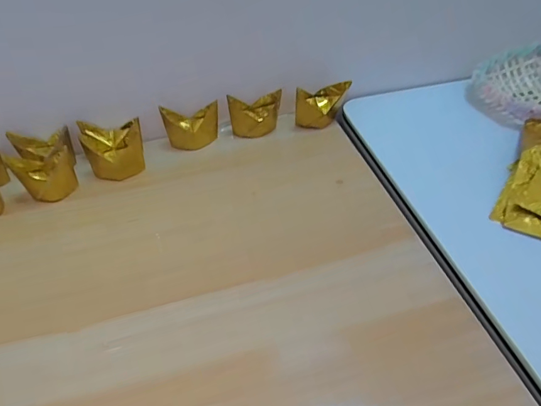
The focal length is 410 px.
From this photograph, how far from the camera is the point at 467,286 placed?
304mm

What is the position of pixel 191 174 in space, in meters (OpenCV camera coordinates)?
(-0.078, -0.028, 0.401)

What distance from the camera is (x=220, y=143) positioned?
16.79 inches

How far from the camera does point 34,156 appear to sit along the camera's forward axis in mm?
388

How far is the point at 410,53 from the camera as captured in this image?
0.792m

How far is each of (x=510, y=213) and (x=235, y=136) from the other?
0.258m

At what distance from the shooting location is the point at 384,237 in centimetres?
35.2

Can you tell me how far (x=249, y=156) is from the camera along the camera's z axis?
1.363 feet

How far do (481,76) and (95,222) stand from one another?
1.372ft

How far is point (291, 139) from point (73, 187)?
22.4 centimetres

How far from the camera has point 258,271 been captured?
1.226ft

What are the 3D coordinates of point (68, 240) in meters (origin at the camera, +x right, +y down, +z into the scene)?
(-0.182, 0.034, 0.356)

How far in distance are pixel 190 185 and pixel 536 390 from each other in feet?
0.995

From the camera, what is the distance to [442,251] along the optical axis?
1.068ft

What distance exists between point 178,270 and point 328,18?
2.310ft

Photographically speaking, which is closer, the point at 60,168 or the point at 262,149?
the point at 60,168

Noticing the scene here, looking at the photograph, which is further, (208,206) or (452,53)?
(452,53)

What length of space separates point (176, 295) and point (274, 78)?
740mm

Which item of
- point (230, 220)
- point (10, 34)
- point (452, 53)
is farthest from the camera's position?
point (452, 53)

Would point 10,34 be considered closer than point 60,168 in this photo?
No

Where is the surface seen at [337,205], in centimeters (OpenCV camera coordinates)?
(6.0, 0.2, 37.6)

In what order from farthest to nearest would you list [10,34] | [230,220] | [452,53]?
[452,53] > [10,34] > [230,220]

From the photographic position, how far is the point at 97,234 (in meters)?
0.360
